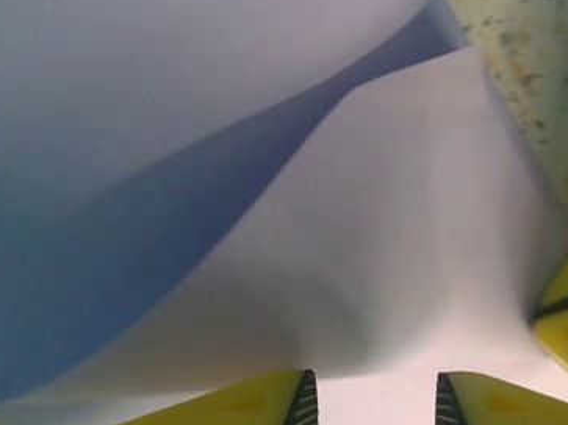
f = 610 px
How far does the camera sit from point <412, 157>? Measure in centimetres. about 10.6 centimetres
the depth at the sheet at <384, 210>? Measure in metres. about 0.106 metres
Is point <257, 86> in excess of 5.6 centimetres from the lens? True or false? true
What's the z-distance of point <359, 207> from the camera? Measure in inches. about 4.1 inches
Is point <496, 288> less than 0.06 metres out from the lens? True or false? false
